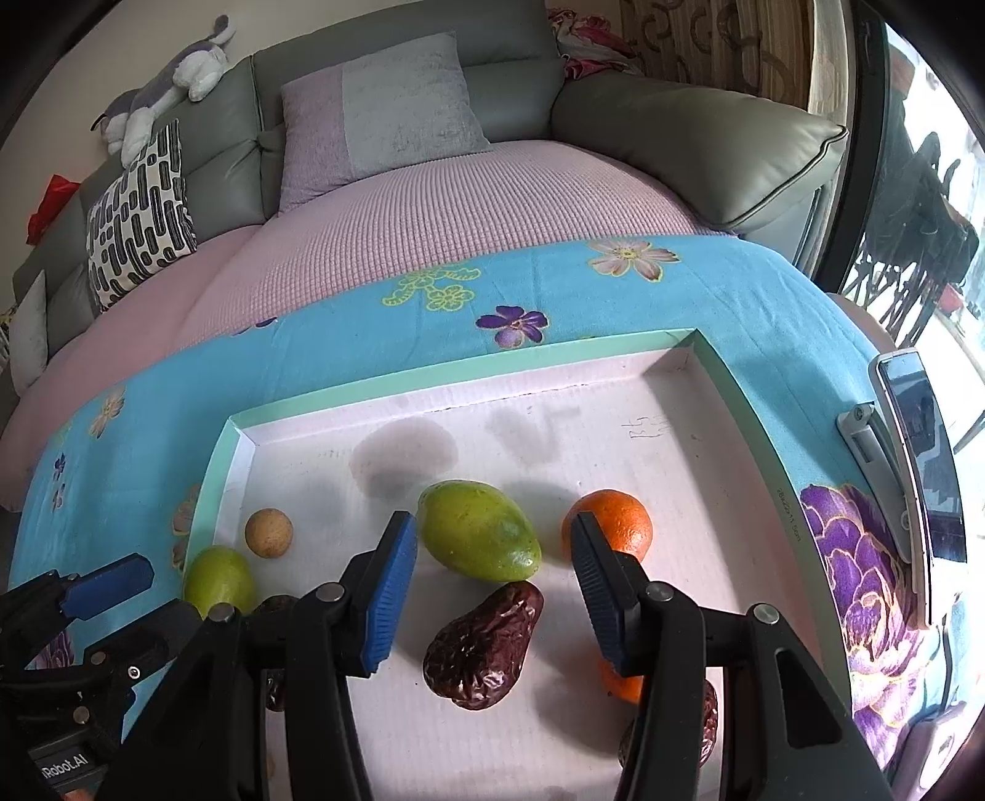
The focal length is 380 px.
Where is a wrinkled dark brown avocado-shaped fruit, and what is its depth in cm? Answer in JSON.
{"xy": [473, 660], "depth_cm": 10.8}
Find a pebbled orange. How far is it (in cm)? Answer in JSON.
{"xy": [623, 521], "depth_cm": 13.1}
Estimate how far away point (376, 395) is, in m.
0.204
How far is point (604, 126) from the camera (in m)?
0.496
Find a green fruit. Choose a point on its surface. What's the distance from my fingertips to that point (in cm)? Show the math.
Where the fingertips would meet: at (493, 527), depth ≈ 12.9 cm
Green fruit: at (470, 527), depth ≈ 13.4 cm
Forward = object depth - fingertip depth = 13.4 - 12.9 = 0.5 cm
Right of the fingertips ≈ -0.9 cm
Down from the fingertips ≈ 0.1 cm
Distance = √(forward² + right² + down²) = √(0.5² + (-0.9)² + 0.1²) = 1.0 cm
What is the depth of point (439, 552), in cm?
13.9
